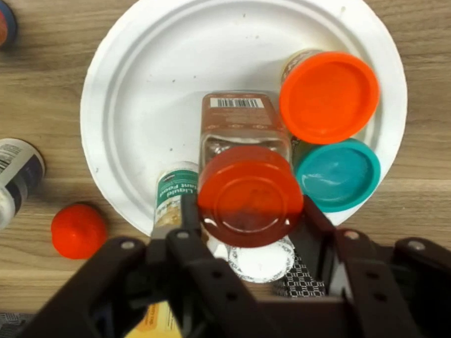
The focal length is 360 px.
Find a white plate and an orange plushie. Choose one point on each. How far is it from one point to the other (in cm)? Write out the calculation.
White plate: pixel (169, 62), depth ≈ 24.2 cm
Orange plushie: pixel (77, 231), depth ≈ 27.6 cm
Difference across the image ≈ 13.8 cm
Depth difference = 27.6 - 24.2 = 3.4 cm
Straight-line distance = √(difference across the image² + depth difference²) = √(13.8² + 3.4²) = 14.2 cm
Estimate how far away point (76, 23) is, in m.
0.239
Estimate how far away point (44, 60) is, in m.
0.252
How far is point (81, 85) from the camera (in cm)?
26.0
